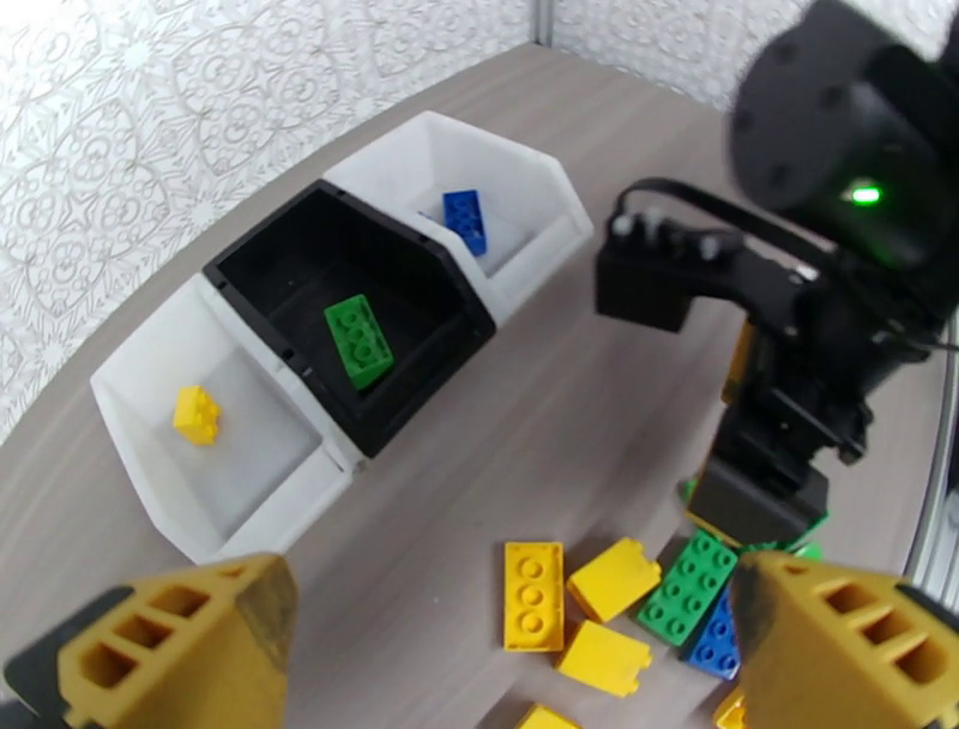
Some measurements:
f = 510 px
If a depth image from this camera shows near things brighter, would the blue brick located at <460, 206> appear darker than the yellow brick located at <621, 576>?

yes

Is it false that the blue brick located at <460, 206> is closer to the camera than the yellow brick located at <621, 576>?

yes

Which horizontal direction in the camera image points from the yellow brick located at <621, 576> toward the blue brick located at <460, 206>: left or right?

left

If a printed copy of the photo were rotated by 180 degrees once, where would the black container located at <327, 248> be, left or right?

right

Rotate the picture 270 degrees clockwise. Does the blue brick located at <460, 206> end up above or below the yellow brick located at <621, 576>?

below

